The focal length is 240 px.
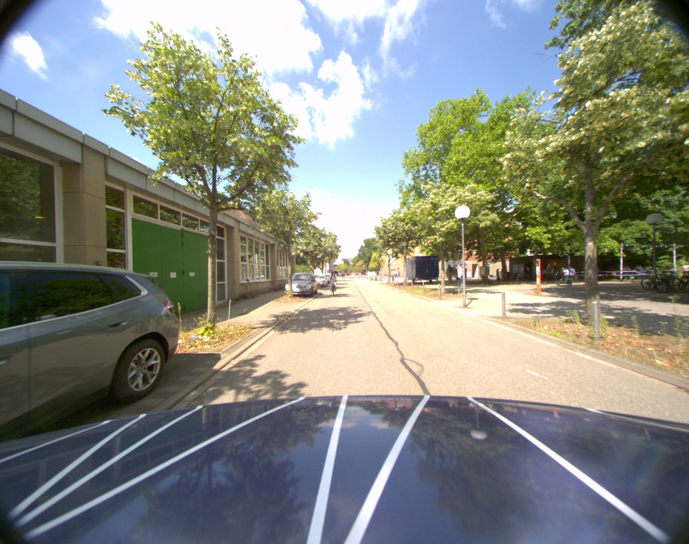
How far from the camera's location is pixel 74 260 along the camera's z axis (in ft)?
18.4

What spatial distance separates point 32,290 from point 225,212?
202 inches

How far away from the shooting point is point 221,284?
12.8 m

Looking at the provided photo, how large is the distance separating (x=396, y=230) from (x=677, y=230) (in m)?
22.2

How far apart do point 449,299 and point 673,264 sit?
2220 centimetres

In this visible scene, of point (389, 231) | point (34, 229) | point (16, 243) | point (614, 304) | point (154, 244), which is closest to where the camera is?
point (16, 243)

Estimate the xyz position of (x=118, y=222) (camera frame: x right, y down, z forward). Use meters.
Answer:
(-6.77, -1.55, 7.20)

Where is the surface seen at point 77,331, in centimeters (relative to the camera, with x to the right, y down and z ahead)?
(-269, 56, 242)

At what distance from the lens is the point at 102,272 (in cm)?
611

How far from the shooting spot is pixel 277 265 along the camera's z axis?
21204 mm

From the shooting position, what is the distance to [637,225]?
2019cm

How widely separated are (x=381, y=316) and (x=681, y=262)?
1113 inches

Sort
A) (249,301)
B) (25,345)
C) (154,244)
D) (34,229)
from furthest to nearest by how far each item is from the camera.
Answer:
(249,301) > (154,244) > (34,229) > (25,345)

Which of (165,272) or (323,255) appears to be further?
(323,255)

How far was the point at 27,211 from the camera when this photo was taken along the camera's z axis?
17.6 feet

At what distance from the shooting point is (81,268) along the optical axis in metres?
5.64

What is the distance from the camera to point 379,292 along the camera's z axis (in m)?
19.5

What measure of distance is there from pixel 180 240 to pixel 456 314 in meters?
11.1

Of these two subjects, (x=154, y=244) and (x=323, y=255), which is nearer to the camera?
(x=154, y=244)

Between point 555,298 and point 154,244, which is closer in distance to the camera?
point 154,244

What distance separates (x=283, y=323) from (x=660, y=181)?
9867mm

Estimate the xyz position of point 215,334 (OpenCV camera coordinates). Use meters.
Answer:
(-3.07, 1.41, 5.70)

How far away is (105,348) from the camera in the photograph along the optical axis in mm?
2559
